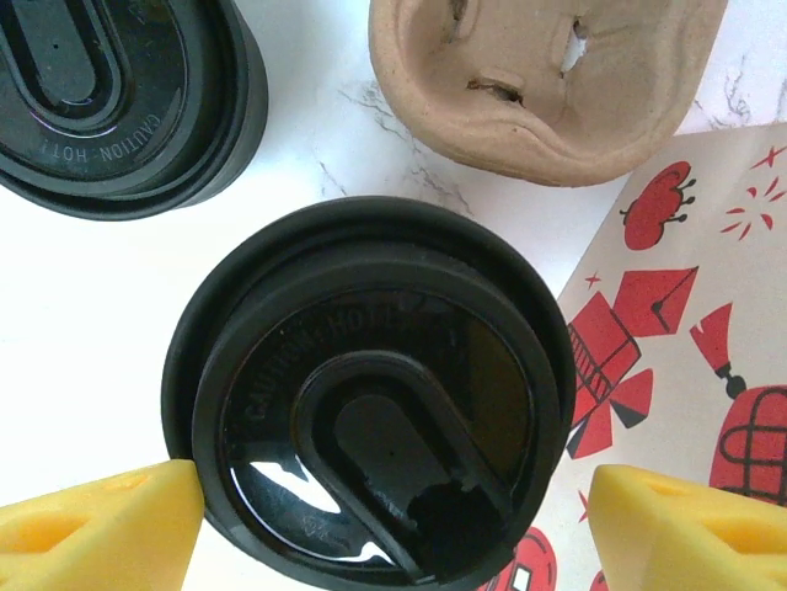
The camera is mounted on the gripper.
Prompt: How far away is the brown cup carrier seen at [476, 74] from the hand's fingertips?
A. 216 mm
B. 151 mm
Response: B

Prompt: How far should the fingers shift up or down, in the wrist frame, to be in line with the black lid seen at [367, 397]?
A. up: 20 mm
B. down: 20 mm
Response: A

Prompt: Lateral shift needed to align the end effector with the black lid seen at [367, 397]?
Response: Left: 5 mm

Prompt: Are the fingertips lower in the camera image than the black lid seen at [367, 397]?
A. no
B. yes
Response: B

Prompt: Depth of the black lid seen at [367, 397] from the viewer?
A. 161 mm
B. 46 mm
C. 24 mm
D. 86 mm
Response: D

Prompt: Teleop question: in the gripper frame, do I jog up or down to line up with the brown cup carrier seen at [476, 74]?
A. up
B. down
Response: A

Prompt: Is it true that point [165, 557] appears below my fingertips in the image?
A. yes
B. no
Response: A

